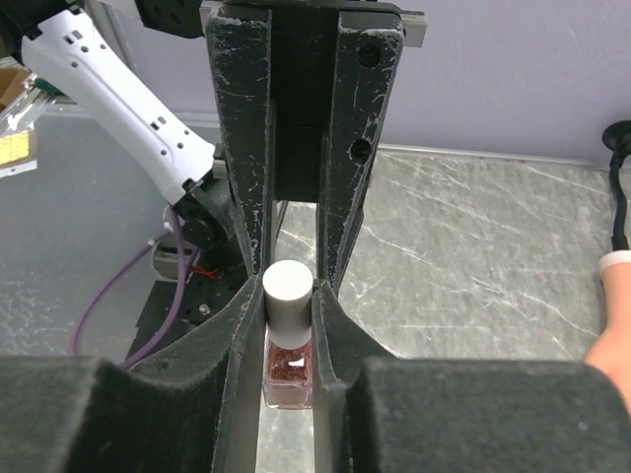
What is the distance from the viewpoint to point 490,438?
0.099 feet

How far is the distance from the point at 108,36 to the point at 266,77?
645 millimetres

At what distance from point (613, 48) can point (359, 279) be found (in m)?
0.45

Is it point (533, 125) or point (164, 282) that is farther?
point (533, 125)

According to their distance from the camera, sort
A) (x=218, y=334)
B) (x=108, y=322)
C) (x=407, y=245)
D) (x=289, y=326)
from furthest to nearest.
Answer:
(x=407, y=245), (x=108, y=322), (x=289, y=326), (x=218, y=334)

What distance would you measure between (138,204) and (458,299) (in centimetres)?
45.8

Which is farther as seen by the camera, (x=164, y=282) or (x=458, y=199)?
(x=458, y=199)

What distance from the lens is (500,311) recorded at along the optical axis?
0.49 m

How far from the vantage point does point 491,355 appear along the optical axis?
1.522ft

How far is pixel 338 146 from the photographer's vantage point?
0.15m

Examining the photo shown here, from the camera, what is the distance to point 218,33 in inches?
5.34

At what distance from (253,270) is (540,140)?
65.8 centimetres

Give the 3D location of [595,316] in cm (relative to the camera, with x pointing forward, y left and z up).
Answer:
(48.5, -31.5, -9.1)

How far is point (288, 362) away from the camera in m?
0.15

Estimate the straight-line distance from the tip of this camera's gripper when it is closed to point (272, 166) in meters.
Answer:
0.05

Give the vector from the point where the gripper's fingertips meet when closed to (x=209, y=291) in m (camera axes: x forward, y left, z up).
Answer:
(0.365, 0.119, -0.048)

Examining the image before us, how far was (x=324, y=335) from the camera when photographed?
0.09 meters

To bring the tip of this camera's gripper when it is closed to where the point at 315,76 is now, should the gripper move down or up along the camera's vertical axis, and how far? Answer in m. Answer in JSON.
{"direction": "up", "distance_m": 0.077}

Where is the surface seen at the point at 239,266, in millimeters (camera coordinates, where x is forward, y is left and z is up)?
(521, 94, -37)

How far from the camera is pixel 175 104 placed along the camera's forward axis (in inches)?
29.70

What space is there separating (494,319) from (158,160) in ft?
1.32

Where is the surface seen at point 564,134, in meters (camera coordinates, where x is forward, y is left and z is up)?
(0.662, -0.383, 0.157)

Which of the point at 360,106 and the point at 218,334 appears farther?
the point at 360,106

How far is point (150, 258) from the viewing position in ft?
1.82

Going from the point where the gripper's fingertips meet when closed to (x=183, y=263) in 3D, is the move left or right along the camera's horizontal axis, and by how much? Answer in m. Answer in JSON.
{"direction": "left", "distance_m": 0.133}

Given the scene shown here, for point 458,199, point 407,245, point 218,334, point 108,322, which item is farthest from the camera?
point 458,199

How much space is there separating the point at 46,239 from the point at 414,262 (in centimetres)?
50.4
